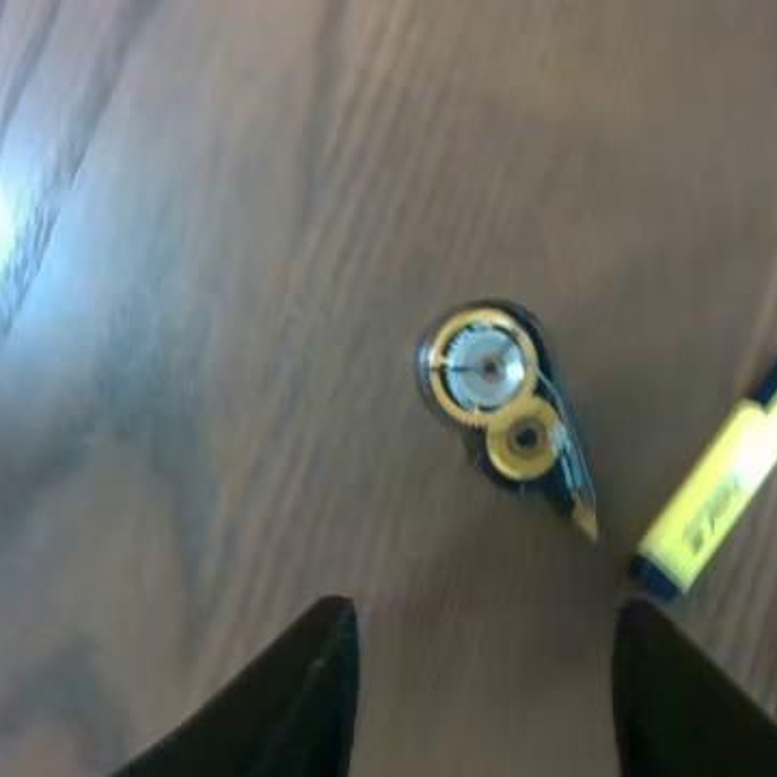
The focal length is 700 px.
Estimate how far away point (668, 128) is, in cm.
27.6
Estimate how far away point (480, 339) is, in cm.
24.3
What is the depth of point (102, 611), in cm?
21.3
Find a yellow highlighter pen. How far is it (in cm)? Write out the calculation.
Position in the image: (683, 538)
Edge pixels: (705, 453), (756, 489)
Apparent size = √((756 - 705)² + (489 - 453)²) = 62 px
Actual size ≈ 2.5 cm
Depth = focal length · actual size / apparent size = 700 · 2.5 / 62 = 28.2 cm
